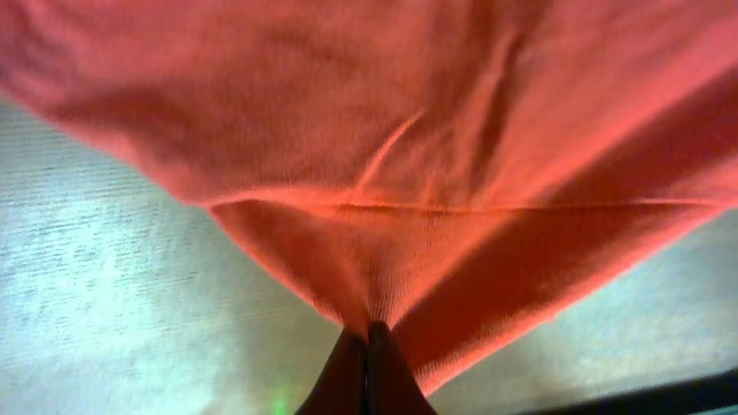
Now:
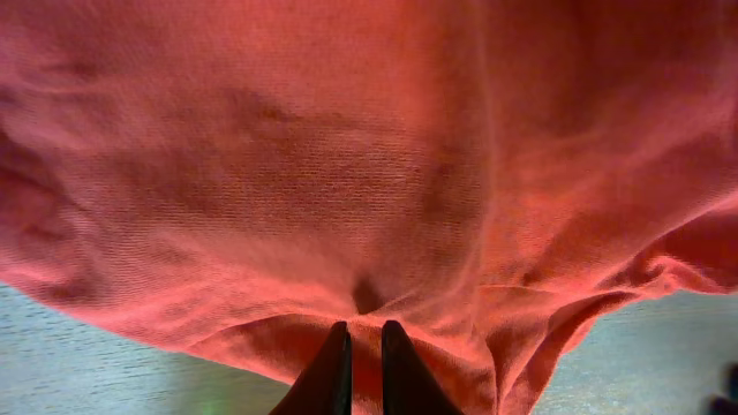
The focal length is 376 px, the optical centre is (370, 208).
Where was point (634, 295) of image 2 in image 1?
[695, 206]
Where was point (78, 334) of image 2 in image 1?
[200, 276]
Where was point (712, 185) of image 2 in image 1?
out of view
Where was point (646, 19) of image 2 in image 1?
out of view
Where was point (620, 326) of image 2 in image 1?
[680, 250]
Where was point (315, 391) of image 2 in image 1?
on the gripper
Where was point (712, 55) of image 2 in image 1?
out of view
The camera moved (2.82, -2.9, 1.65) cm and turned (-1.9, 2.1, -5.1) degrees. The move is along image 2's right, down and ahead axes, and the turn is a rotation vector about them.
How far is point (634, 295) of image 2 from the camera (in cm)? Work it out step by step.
Match in image 1: (695, 206)
Lens distortion: small
Without the rotation = (695, 206) rotated by (1.9, -2.1, 5.1) degrees = (671, 221)
Parallax in y = 221 - 295 = -74 px
Pixels from centre = 221 - 208 = 13 px
Depth = (focal length * move down - pixels from centre * move ahead) / parallax = (376 * (-2.9) - 13 * 1.65) / (-74) = (-1090.4 - 21.45) / (-74) = -1111.85 / (-74) = 15.0 cm
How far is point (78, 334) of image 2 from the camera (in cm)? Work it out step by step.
Match in image 1: (200, 276)
Lens distortion: small
Without the rotation = (200, 276) rotated by (1.9, -2.1, 5.1) degrees = (179, 248)
Parallax in x = 179 - 78 = 101 px
Pixels from centre = 179 - 370 = -191 px
Depth = (focal length * move right - pixels from centre * move ahead) / parallax = (376 * 2.82 - (-191) * 1.65) / 101 = (1060.32 - (-315.15)) / 101 = 1375.47 / 101 = 13.6 cm
